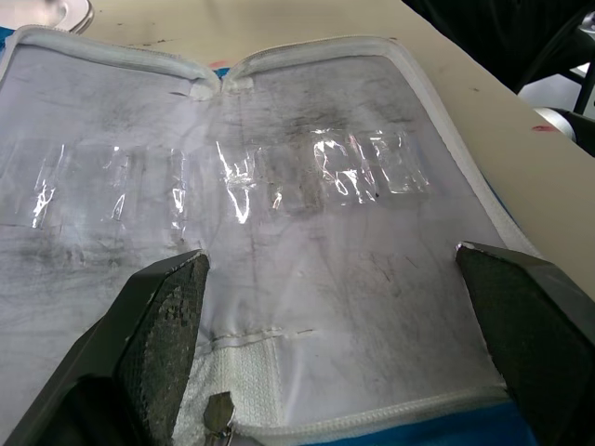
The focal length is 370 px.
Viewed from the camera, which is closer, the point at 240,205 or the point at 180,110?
the point at 240,205

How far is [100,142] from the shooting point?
0.129 metres

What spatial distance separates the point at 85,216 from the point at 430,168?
0.364 ft

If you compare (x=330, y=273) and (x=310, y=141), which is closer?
(x=330, y=273)

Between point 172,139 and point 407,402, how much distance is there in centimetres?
11.3

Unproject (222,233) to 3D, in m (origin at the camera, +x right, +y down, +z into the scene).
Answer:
(-0.023, 0.004, 0.111)

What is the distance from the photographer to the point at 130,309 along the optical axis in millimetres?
64

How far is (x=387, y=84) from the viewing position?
0.150m

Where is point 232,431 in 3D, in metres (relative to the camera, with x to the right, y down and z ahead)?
(-0.014, 0.045, 0.076)

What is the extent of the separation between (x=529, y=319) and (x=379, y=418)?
0.119 feet

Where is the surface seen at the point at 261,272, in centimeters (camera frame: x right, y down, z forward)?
(-1.1, 1.5, 10.2)

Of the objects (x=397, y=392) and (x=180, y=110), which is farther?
(x=180, y=110)

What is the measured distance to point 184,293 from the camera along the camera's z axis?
0.079 meters

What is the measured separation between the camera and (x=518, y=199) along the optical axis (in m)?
0.120

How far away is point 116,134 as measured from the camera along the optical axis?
133mm

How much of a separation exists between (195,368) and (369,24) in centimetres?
21.8

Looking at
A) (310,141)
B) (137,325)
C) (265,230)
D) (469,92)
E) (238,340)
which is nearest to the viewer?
(137,325)

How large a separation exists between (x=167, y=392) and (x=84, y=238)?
0.060m

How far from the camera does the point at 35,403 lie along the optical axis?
0.054 meters

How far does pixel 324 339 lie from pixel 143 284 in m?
0.044

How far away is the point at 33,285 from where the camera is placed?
96 millimetres

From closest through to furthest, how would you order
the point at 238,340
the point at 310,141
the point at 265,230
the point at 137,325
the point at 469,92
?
the point at 137,325 < the point at 238,340 < the point at 265,230 < the point at 310,141 < the point at 469,92

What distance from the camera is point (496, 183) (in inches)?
4.92
